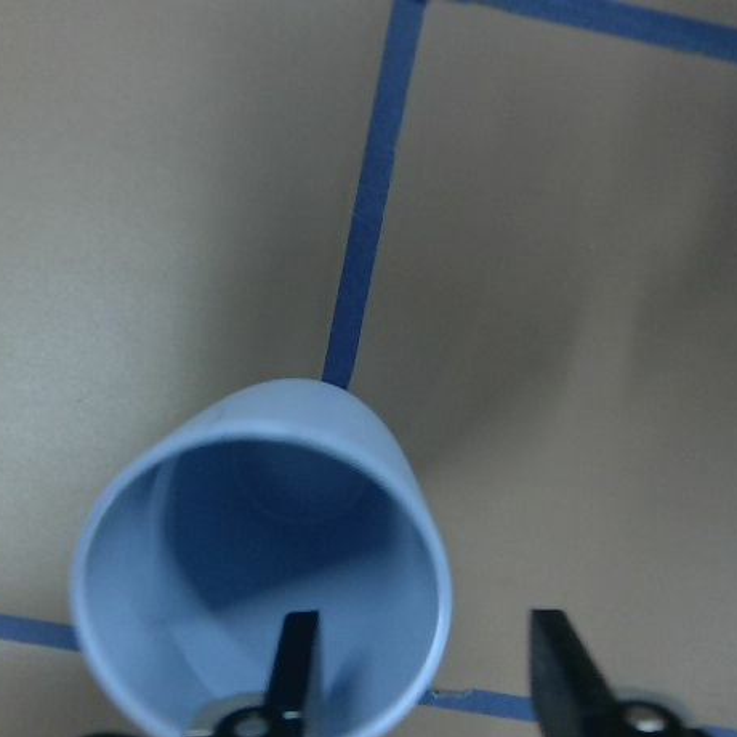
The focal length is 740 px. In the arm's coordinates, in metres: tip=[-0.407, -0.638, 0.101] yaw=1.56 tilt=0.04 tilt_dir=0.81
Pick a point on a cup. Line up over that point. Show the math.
Cup: at (258, 579)
Where the gripper would land: (424, 653)
Gap right in the picture: about -0.044 m
Gap up in the picture: about -0.006 m (as if seen from straight overhead; perspective puts the point's pixel above the landing spot)
Picture right, in the arm's axes = (cos(yaw), sin(yaw)) = (cos(1.56), sin(1.56)) = (0.011, 1.000)
Picture up, in the arm's axes = (-sin(yaw), cos(yaw)) = (-1.000, 0.011)
Move = gap right * picture right + gap up * picture up = -0.044 * (0.011, 1.000) + (-0.006) * (-1.000, 0.011) = (0.006, -0.044) m
Goal = tip + move = (-0.407, -0.638) + (0.006, -0.044) = (-0.401, -0.682) m
Length of the move = sqrt(0.006^2 + (-0.044)^2) = 0.044 m
Already lined up (within 0.02 m)? 0.044 >= 0.02, so no
